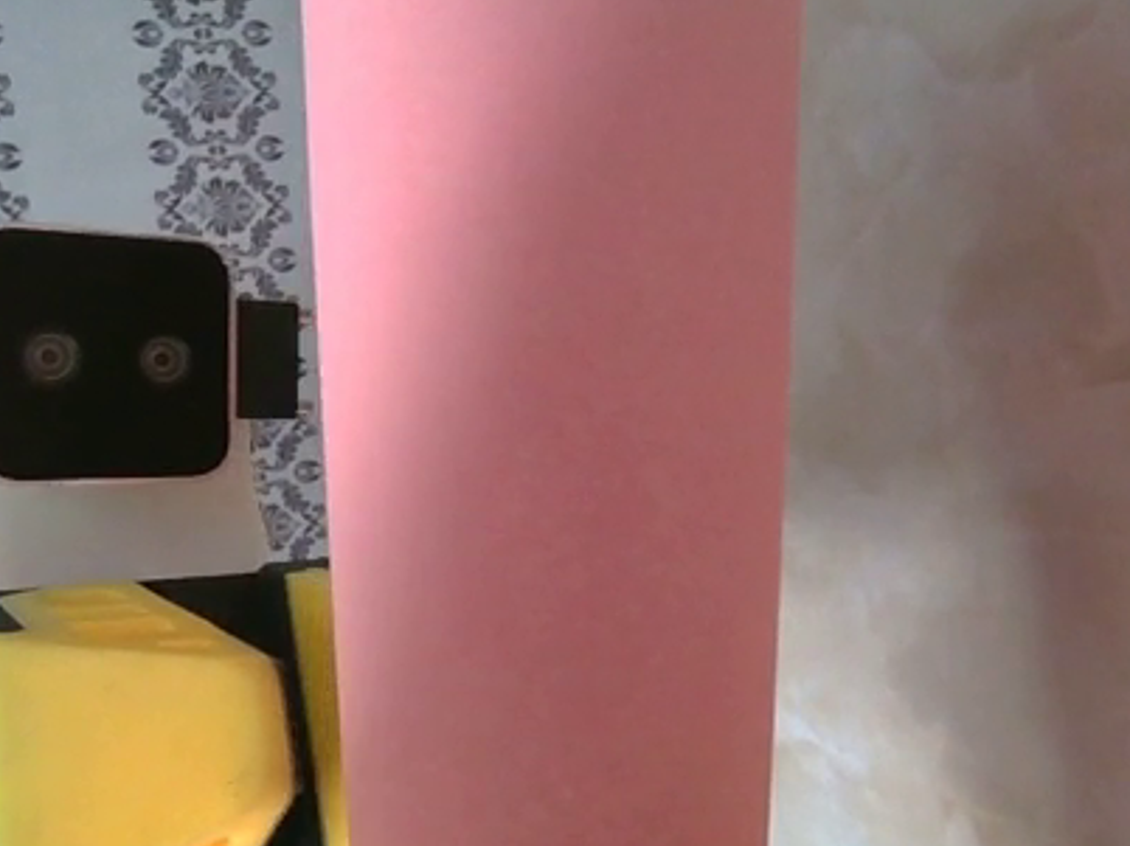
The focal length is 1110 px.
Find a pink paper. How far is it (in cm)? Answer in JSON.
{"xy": [549, 21], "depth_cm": 6.0}
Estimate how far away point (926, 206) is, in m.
0.165
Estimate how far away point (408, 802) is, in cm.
6.9
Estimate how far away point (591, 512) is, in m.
0.065
